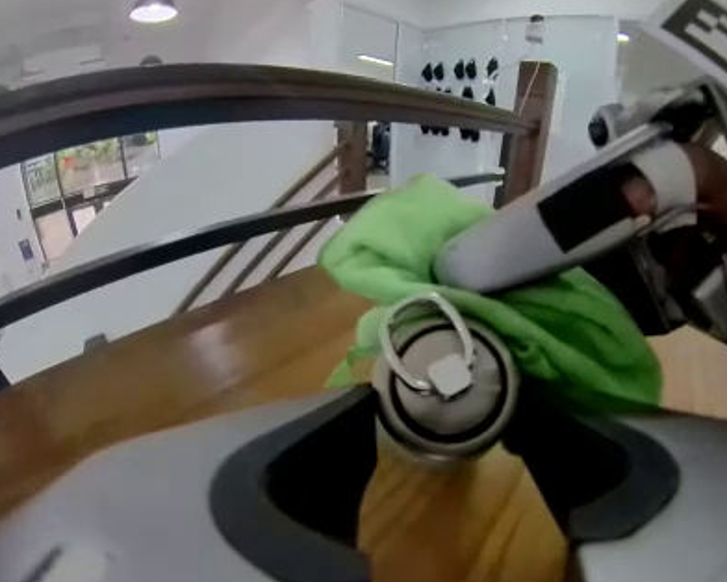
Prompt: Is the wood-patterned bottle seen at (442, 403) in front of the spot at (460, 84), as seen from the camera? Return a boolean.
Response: True

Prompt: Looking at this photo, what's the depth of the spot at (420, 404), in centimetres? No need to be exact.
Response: 9 centimetres.

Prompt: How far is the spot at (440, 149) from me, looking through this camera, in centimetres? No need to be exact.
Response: 335 centimetres.

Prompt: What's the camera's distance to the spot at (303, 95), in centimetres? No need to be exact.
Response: 38 centimetres.

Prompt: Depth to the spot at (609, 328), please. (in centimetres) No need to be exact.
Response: 8 centimetres.

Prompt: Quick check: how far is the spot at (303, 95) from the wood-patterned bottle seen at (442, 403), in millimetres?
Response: 457 millimetres.

